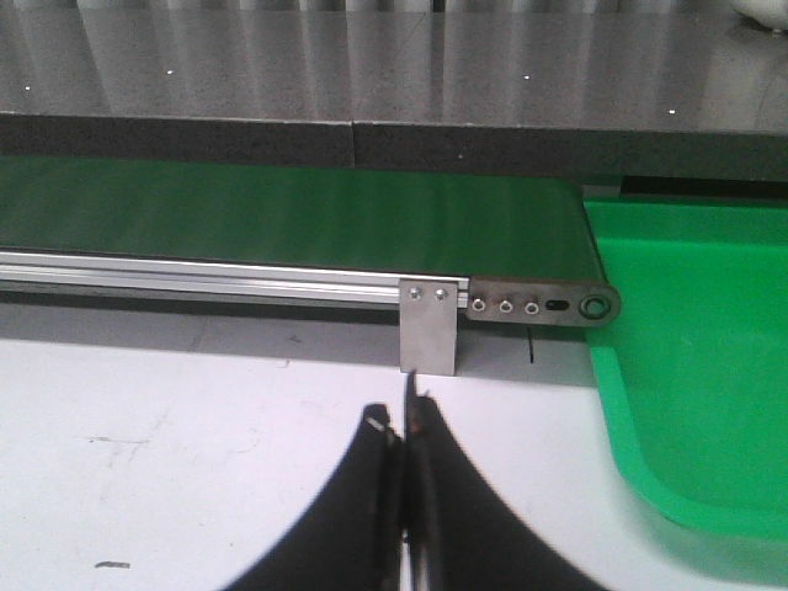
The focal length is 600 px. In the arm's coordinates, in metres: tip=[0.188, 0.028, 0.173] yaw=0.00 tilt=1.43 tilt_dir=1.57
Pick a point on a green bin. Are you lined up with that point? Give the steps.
Green bin: pixel (690, 371)
Spot straight below the gripper: below the picture
Gap right in the picture: about 0.174 m
Gap up in the picture: about 0.216 m
Picture right, in the arm's axes = (cos(yaw), sin(yaw)) = (cos(0.00), sin(0.00)) = (1.000, 0.000)
Picture up, in the arm's axes = (-sin(yaw), cos(yaw)) = (0.000, 1.000)
Move = gap right * picture right + gap up * picture up = 0.174 * (1.000, 0.000) + 0.216 * (0.000, 1.000) = (0.174, 0.216) m
New position = tip + move = (0.188, 0.028) + (0.174, 0.216) = (0.362, 0.244) m
Length of the move = sqrt(0.174^2 + 0.216^2) = 0.277 m
Lined up (within 0.02 m)? 0.277 >= 0.02, so no
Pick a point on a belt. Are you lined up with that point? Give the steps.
Belt: pixel (309, 216)
Spot straight below the gripper: below the picture
Gap right in the picture: about -0.060 m
Gap up in the picture: about 0.285 m
Picture right, in the arm's axes = (cos(yaw), sin(yaw)) = (cos(0.00), sin(0.00)) = (1.000, 0.000)
Picture up, in the arm's axes = (-sin(yaw), cos(yaw)) = (0.000, 1.000)
Move = gap right * picture right + gap up * picture up = -0.060 * (1.000, 0.000) + 0.285 * (0.000, 1.000) = (-0.060, 0.285) m
New position = tip + move = (0.188, 0.028) + (-0.060, 0.285) = (0.128, 0.313) m
Length of the move = sqrt((-0.060)^2 + 0.285^2) = 0.291 m
Lined up (within 0.02 m)? 0.291 >= 0.02, so no
